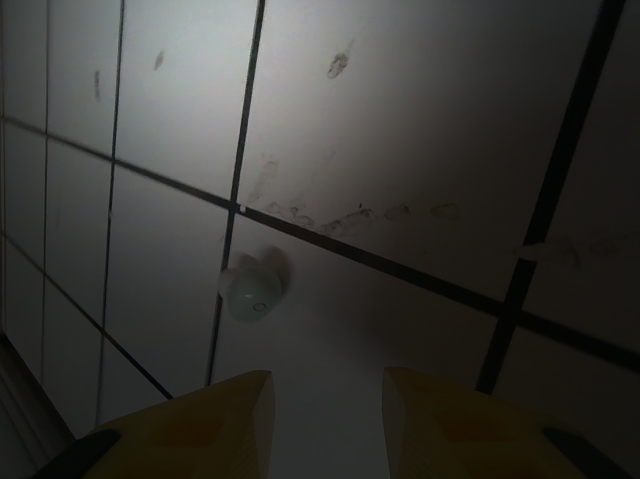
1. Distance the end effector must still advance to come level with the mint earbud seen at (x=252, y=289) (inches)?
1.5
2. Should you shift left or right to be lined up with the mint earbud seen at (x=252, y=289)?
left
